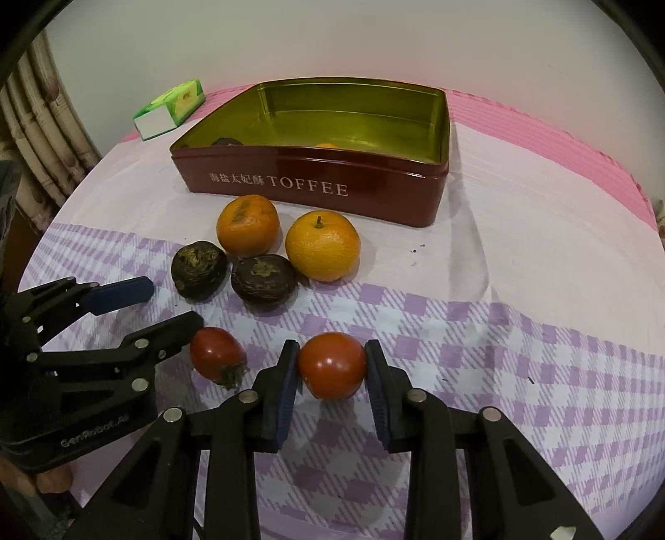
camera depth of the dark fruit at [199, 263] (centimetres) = 14.2
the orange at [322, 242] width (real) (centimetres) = 3.8
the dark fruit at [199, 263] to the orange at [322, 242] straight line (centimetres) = 7.7
